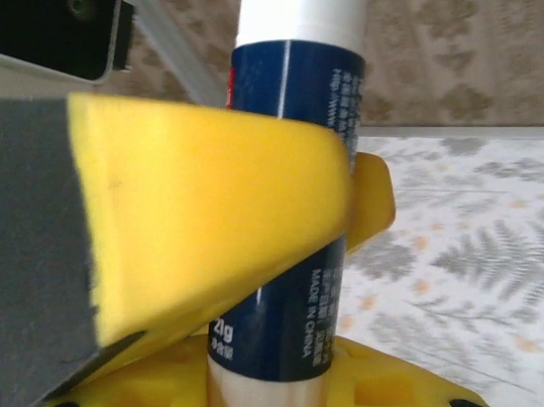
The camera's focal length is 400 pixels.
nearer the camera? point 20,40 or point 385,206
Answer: Point 385,206.
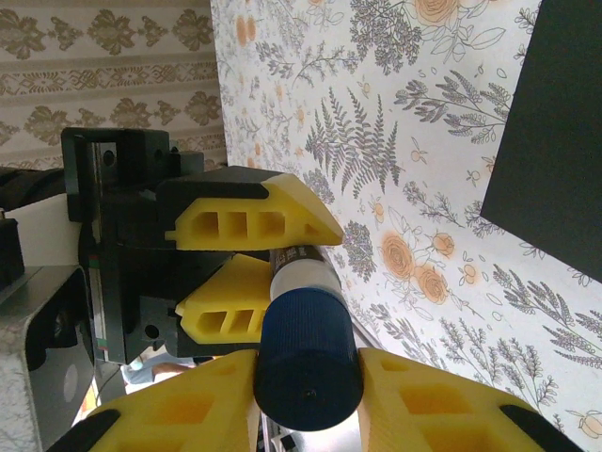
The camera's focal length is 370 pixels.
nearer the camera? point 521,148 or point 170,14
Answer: Point 521,148.
